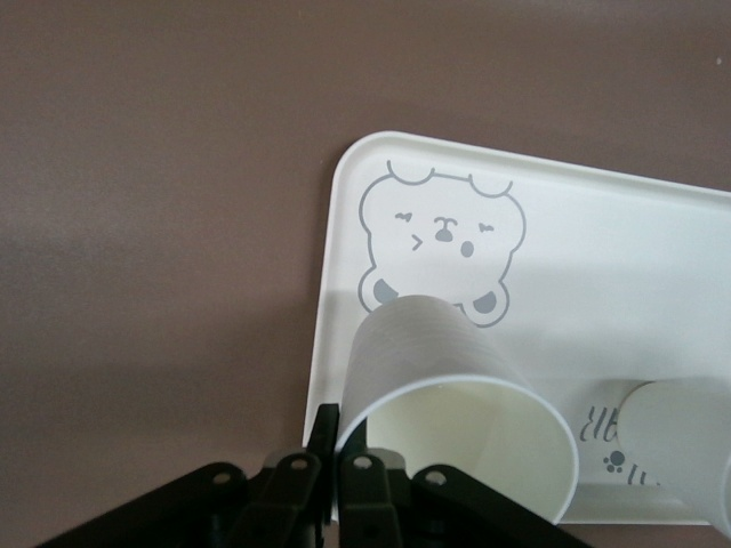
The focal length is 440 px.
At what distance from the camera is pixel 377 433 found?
20.2 centimetres

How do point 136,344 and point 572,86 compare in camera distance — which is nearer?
point 136,344

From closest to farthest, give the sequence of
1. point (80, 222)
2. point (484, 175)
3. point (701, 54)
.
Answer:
1. point (80, 222)
2. point (484, 175)
3. point (701, 54)

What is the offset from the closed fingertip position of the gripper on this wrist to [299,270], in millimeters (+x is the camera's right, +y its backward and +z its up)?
(-28, -84, 67)

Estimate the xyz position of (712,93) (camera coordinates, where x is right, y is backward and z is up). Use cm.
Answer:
(22.7, -29.1, 12.3)

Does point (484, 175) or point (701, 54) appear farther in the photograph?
point (701, 54)

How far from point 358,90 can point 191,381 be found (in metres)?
0.19

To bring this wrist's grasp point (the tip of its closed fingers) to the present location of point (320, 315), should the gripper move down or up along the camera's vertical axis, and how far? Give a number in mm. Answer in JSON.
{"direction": "up", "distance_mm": 42}

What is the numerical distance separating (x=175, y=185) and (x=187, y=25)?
3.32 inches

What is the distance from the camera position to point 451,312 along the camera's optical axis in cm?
20.2

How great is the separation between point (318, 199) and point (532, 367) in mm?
166

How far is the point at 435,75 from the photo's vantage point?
257mm

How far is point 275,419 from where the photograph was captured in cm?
25.0

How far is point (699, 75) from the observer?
0.947 ft

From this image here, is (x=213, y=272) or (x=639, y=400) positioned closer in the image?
(x=213, y=272)

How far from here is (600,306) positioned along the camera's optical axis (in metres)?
0.28

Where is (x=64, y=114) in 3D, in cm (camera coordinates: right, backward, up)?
(-15.5, -22.3, 8.4)

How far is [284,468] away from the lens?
11.6cm

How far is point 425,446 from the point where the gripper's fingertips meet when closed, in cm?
5.1

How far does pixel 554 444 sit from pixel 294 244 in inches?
6.36

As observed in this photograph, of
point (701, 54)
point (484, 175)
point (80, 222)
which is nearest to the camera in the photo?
point (80, 222)

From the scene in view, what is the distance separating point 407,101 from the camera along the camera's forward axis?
254mm

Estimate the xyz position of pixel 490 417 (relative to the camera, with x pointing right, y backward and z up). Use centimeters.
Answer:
(5.3, -19.1, -6.0)

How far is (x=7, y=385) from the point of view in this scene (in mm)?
225

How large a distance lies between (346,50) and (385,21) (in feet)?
0.10

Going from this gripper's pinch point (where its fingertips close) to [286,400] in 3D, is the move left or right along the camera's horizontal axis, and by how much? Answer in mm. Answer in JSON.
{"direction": "left", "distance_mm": 37}

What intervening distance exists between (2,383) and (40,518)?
0.245 feet
